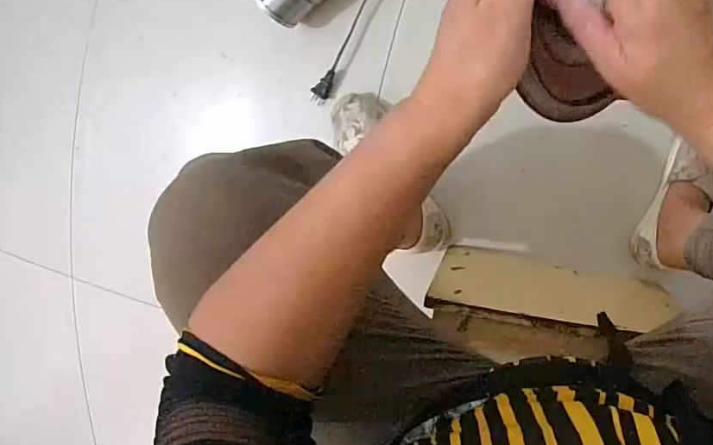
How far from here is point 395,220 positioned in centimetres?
26.9

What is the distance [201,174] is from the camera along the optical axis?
36.3 centimetres

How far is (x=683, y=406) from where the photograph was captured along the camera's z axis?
1.089 feet

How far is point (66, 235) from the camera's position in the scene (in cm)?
93.8

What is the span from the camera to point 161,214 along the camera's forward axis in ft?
1.19
